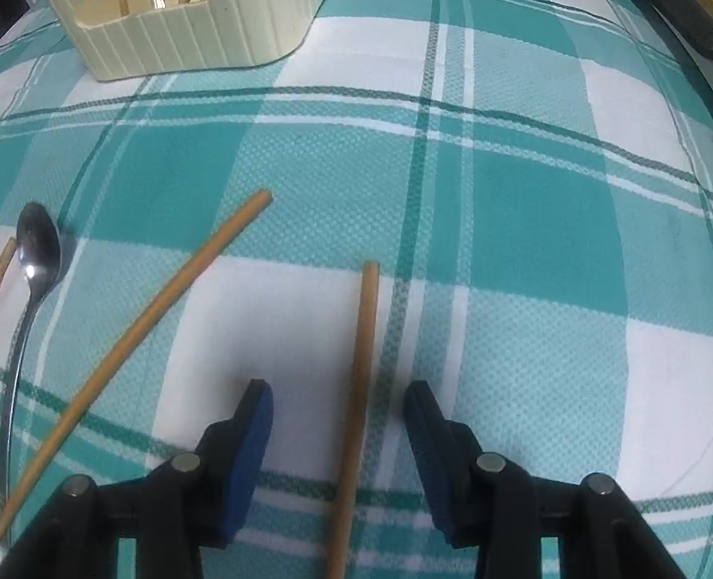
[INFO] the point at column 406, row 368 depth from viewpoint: 12.8 centimeters.
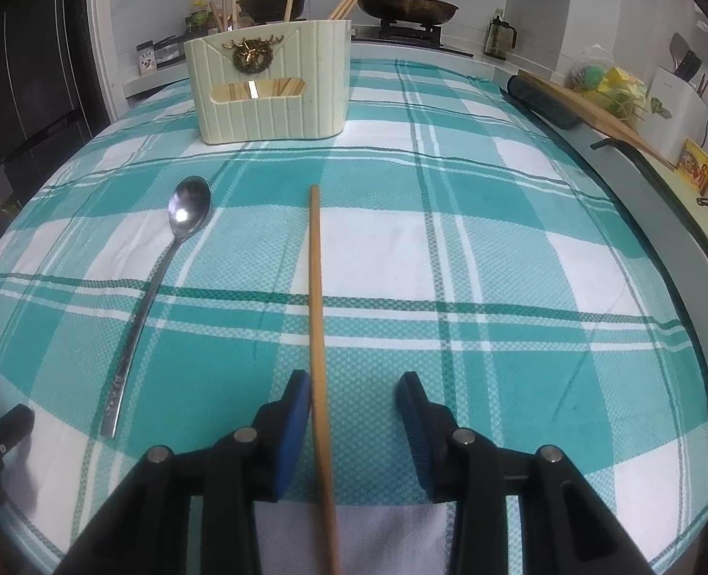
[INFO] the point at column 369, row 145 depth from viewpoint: 26.4 centimeters.
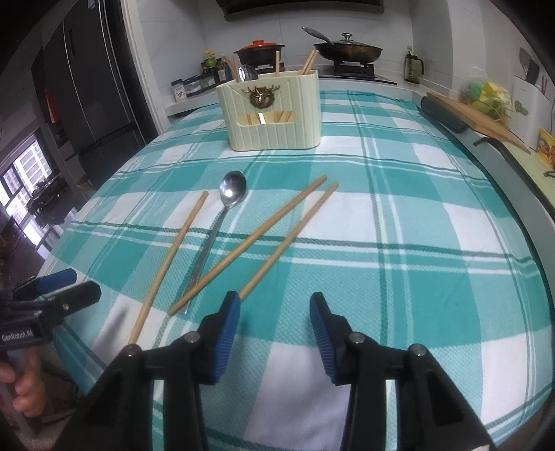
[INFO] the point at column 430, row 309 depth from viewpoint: 13.0 centimeters.
